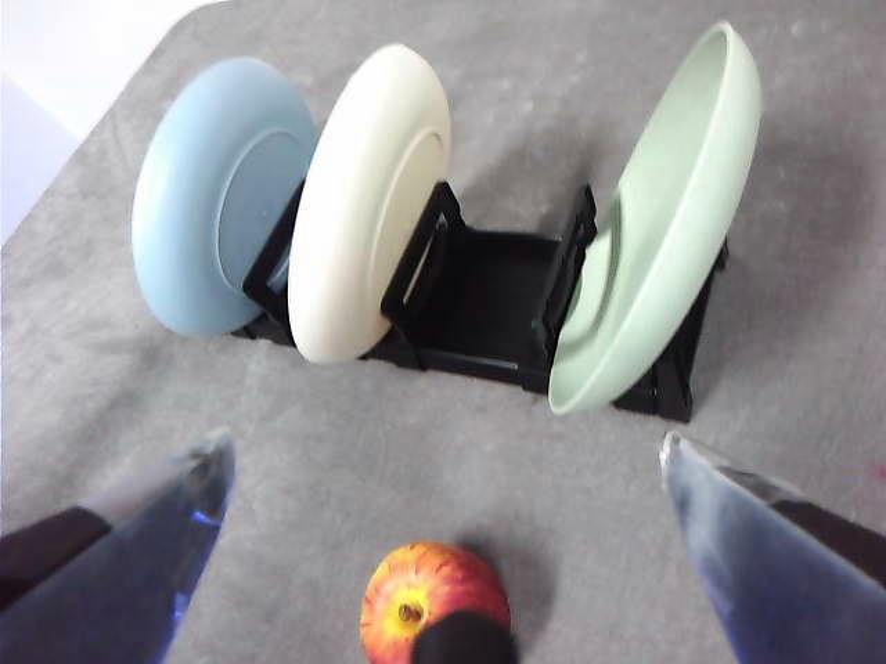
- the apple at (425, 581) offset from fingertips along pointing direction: 12.1 cm
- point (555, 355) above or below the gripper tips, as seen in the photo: Above
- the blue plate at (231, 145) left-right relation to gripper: Left
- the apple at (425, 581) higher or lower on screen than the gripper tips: Lower
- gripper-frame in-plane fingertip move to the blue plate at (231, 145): Left by 13.6 cm and up by 3.9 cm
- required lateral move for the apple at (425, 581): Left
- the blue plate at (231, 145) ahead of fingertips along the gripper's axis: 28.5 cm
